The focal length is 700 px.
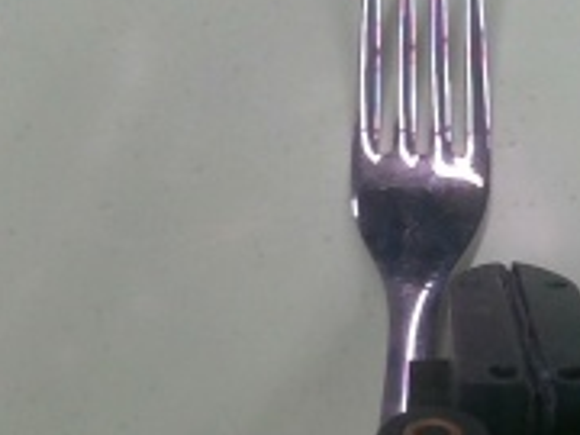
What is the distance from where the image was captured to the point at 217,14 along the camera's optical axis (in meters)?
0.141

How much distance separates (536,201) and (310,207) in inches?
1.55

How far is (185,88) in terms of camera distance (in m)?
0.138

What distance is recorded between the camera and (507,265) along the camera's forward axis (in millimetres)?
112

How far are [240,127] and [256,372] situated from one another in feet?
0.146

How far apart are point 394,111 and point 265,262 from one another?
0.117ft

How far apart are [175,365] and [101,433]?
0.053ft

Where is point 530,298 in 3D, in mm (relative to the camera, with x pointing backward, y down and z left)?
(-86, 10, -31)

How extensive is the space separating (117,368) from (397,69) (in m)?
0.072

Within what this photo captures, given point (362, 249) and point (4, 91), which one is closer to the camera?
point (362, 249)

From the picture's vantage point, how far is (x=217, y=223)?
5.03 inches

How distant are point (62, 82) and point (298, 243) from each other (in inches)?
2.19

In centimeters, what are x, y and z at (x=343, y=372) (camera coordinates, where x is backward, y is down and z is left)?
(-11.5, 2.6, -0.9)

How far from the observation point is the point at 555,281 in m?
0.092

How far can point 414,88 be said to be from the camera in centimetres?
12.8

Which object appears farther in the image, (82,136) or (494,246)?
(82,136)

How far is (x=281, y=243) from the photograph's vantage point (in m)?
0.124

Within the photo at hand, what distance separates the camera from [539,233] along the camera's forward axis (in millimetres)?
115

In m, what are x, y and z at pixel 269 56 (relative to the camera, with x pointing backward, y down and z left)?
(-0.136, -0.030, 0.003)

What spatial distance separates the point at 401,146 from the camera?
0.125 metres
